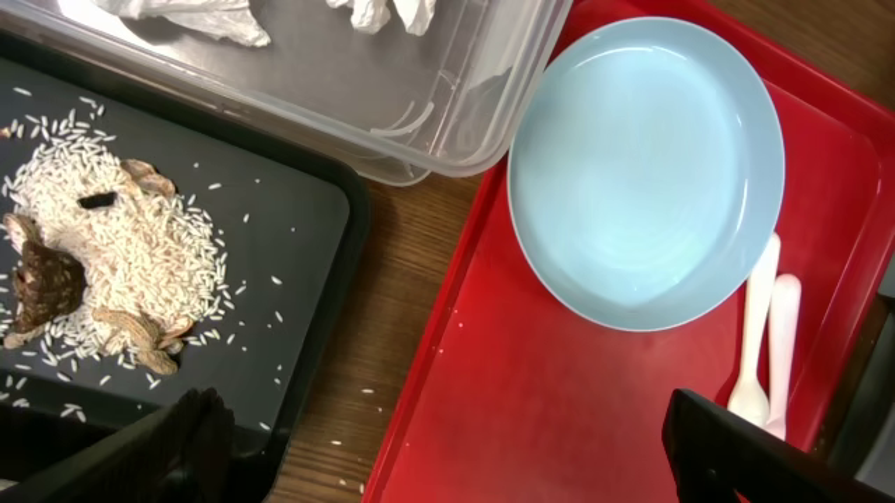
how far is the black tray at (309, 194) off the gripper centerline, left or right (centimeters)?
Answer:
7.6 cm left
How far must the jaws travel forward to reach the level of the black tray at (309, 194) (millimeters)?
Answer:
167 mm
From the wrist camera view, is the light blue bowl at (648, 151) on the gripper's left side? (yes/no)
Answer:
No
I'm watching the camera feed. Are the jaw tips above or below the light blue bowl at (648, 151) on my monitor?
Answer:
Below
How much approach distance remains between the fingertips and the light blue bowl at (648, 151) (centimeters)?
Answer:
21.4 cm
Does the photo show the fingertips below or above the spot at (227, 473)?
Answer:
Above
